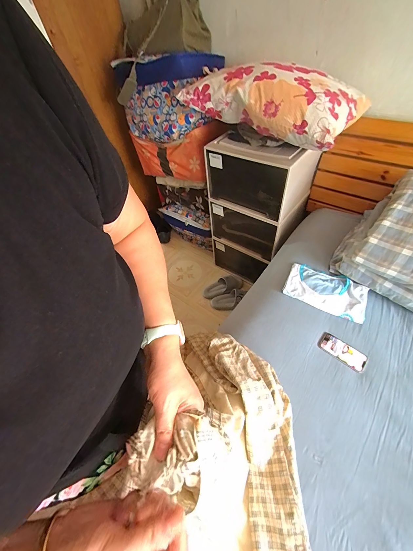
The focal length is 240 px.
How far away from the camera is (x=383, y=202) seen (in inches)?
41.59

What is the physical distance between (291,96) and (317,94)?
95 mm

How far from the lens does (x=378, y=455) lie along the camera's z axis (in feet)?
2.13

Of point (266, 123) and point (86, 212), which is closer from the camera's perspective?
point (86, 212)

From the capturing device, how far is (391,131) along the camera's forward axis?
101.1cm

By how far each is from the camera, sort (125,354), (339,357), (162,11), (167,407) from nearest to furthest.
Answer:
(125,354) < (167,407) < (339,357) < (162,11)

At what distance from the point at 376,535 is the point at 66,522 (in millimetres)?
720

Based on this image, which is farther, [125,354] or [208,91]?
[208,91]

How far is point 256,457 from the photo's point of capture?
2.117 feet

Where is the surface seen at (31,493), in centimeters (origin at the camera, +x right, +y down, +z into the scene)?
(-13.5, 16.8, 18.2)

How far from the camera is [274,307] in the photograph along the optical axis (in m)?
0.94

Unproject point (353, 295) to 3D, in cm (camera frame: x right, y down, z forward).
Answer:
(58.0, 7.8, 93.2)

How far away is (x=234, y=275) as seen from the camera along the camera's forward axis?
1.65 metres

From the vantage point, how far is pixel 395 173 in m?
1.06

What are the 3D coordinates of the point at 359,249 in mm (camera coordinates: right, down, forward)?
(555, -93, 856)

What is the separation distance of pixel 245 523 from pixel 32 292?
753 mm

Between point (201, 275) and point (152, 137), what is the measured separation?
2.983 feet

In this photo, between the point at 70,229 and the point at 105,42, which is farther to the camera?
the point at 105,42

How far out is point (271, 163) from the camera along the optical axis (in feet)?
3.19

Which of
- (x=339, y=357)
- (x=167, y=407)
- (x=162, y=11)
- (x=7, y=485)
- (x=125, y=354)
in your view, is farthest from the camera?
(x=162, y=11)

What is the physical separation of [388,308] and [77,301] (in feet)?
3.57

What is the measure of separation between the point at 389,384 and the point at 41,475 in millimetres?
932

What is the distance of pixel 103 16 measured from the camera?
125.4 cm
